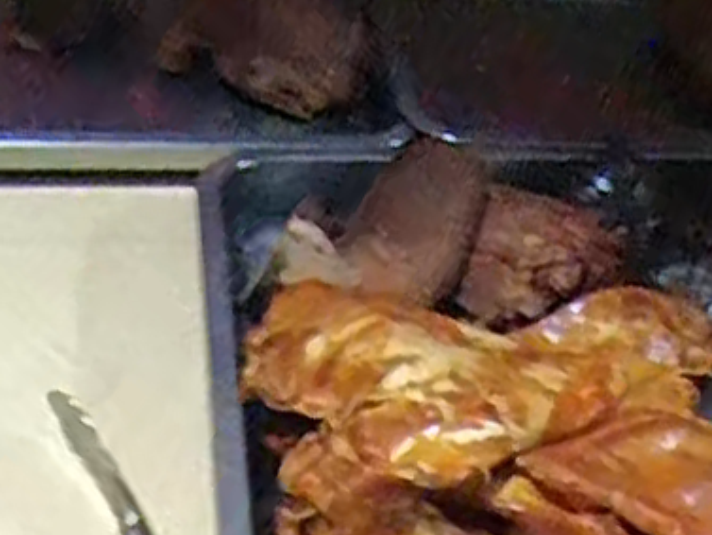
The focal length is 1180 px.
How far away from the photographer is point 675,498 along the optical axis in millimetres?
491

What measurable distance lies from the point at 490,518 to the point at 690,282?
182 millimetres

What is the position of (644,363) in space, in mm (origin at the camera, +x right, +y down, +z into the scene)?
(130, 43, 532)

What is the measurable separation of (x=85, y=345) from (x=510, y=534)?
0.755 ft

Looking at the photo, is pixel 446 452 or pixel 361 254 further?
pixel 361 254

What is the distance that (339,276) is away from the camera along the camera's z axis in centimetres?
53.8

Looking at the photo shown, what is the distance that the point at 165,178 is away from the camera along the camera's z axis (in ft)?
2.145

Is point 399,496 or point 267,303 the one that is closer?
point 399,496

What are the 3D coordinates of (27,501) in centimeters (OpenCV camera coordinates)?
(-13.7, 9.7, 50.5)

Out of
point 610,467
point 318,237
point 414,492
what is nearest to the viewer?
point 414,492

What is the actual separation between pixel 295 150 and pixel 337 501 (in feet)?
0.820

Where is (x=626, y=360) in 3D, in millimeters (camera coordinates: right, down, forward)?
(122, 42, 532)

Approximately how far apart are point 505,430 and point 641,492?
0.073 meters

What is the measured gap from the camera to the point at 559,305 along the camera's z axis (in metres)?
0.553

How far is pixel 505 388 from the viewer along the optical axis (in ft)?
1.555

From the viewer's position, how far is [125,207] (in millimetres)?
639

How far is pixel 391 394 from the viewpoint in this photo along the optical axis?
1.499ft

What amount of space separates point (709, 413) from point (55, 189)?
0.358 meters

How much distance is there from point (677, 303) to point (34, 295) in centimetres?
31.4

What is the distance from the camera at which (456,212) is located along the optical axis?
1.977 ft

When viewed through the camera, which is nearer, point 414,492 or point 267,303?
point 414,492

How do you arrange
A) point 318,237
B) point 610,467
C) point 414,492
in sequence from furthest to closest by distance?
point 318,237
point 610,467
point 414,492

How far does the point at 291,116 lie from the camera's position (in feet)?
2.367
